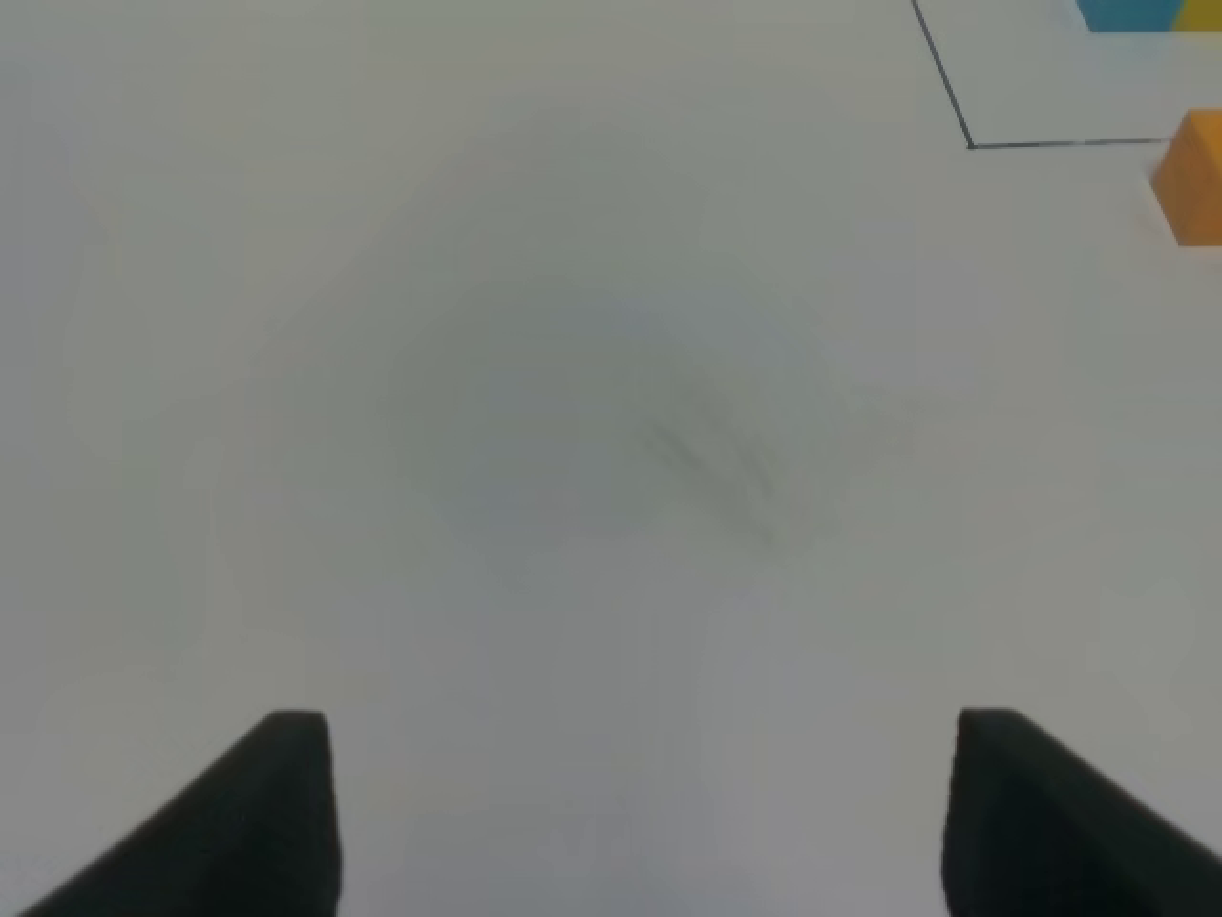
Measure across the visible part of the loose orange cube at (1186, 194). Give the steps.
True size ≈ 5.4 cm
Endpoints: (1186, 115), (1186, 245)
Size in the image = 245 - 115 = 130 px
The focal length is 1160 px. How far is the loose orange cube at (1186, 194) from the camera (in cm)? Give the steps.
Depth = focal length * true size / size in the image = 1160 * 5.4 / 130 = 48.2 cm
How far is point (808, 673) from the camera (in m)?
0.378
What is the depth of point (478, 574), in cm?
39.7
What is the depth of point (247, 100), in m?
0.536
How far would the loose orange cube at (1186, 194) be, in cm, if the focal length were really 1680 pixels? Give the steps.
Depth = focal length * true size / size in the image = 1680 * 5.4 / 130 = 69.8 cm
